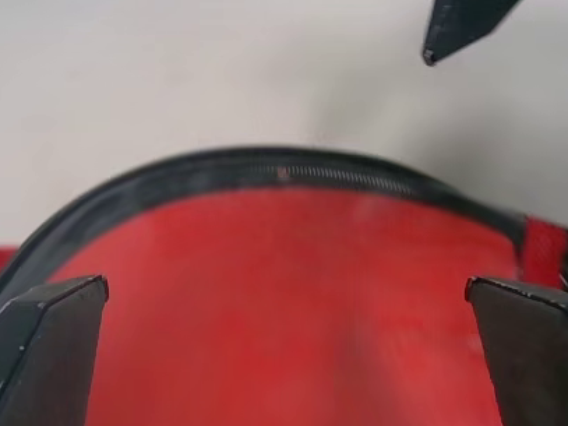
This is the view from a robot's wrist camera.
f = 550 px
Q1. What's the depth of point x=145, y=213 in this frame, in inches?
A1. 7.8 in.

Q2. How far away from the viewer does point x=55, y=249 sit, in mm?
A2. 171 mm.

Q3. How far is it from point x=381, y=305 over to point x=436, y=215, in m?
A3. 0.046 m.

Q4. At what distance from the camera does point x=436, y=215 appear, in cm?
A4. 20.3 cm.

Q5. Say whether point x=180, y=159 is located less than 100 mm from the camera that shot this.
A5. No.

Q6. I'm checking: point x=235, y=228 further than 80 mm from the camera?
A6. Yes.

